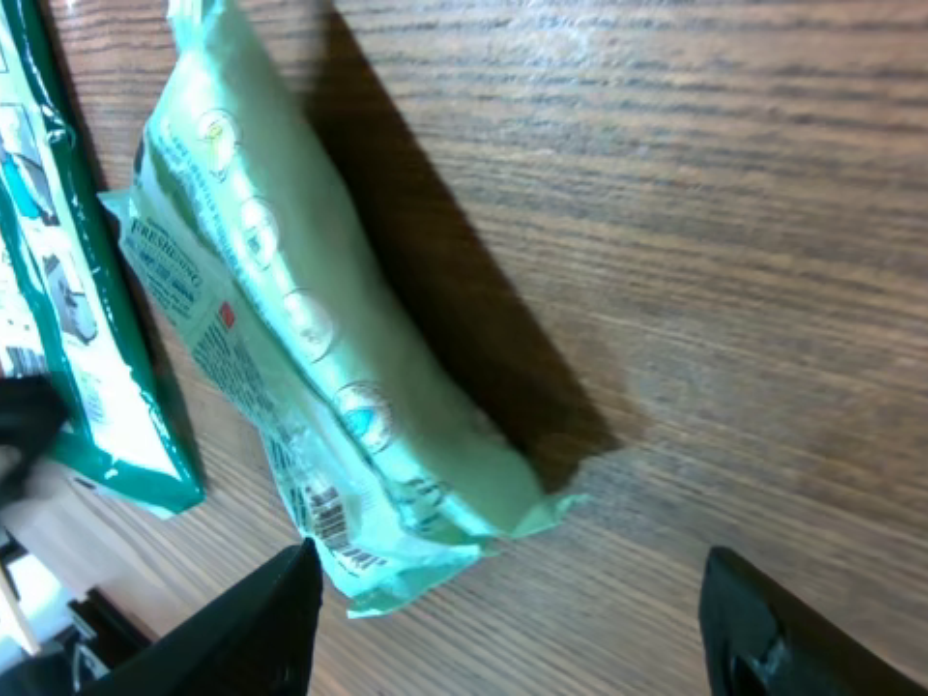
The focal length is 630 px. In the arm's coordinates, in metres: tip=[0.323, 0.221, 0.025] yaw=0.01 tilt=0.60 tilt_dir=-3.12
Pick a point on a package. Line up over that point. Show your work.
Package: pixel (406, 484)
Spot straight below the gripper: (617, 458)
Error right in the image ≈ -0.027 m
Error up in the image ≈ 0.001 m
Image right, in the arm's axes = (cos(yaw), sin(yaw)) = (cos(0.01), sin(0.01)) = (1.000, 0.010)
Image up, in the arm's axes = (-sin(yaw), cos(yaw)) = (-0.010, 1.000)
Move = error right · image right + error up · image up = -0.027 · (1.000, 0.010) + 0.001 · (-0.010, 1.000) = (-0.027, 0.001) m
Goal = tip + move = (0.323, 0.221) + (-0.027, 0.001) = (0.296, 0.222) m
Length of the move = √((-0.027)² + 0.001²) = 0.027 m
Lined up to begin with (within 0.02 m)? 0.027 ≥ 0.02, so no
